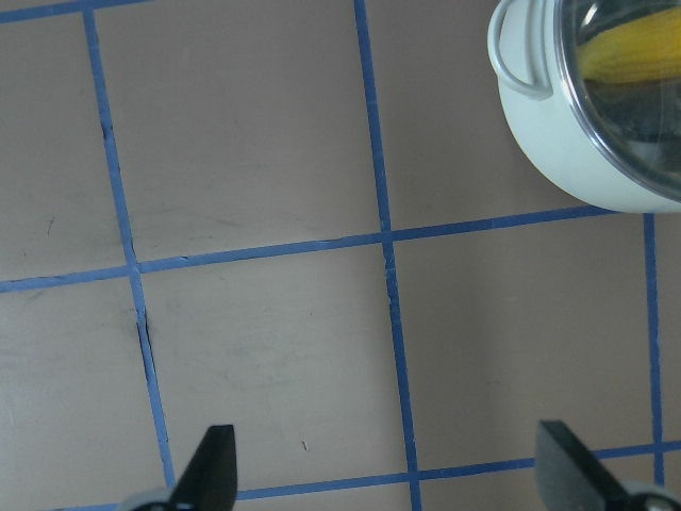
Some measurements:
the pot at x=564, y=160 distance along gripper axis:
8.2 inches
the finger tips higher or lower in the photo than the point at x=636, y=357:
Lower
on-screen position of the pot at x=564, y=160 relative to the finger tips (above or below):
Above
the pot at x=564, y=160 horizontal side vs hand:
Right
